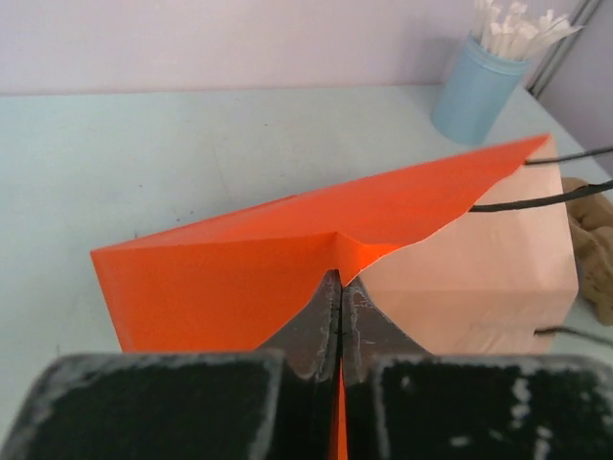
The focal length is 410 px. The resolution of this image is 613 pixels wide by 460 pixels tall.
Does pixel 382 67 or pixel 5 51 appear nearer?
pixel 5 51

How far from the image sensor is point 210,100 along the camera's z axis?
2.123ft

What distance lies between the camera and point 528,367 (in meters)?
0.032

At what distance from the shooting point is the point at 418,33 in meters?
0.693

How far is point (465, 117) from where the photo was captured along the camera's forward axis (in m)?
0.652

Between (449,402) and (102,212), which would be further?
(102,212)

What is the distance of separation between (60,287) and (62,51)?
0.322m

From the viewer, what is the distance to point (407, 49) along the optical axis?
0.715 meters

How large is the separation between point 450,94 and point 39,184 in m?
0.588

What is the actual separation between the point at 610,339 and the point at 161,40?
2.326 feet

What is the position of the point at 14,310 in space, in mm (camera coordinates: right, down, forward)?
(-269, 75, 407)

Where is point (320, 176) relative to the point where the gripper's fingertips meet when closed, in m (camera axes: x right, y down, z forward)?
(0.008, -0.093, 0.431)

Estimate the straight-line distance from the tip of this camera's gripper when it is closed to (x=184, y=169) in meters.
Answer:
0.445

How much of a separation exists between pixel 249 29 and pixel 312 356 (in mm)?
621

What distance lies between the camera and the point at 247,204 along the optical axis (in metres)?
0.530

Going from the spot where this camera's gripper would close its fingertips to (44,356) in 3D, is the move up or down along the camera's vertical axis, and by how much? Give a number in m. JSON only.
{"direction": "down", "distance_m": 0.094}

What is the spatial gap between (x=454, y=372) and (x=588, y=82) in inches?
38.57

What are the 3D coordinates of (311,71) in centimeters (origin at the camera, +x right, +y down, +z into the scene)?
(1.0, -26.6, 69.2)

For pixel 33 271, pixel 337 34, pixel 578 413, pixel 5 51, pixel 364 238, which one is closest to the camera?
pixel 578 413

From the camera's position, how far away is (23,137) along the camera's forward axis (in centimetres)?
54.1

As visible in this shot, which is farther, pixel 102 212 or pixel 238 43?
pixel 238 43

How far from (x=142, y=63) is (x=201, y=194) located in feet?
0.737

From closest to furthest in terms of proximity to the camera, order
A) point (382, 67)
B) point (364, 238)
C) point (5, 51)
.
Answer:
point (364, 238)
point (5, 51)
point (382, 67)

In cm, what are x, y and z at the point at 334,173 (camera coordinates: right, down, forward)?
(4.2, -8.0, 58.8)

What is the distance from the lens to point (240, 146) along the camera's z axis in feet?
1.947

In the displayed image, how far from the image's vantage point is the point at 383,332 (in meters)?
0.088

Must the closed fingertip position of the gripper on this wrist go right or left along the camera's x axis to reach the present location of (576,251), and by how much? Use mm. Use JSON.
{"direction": "right", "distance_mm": 333}
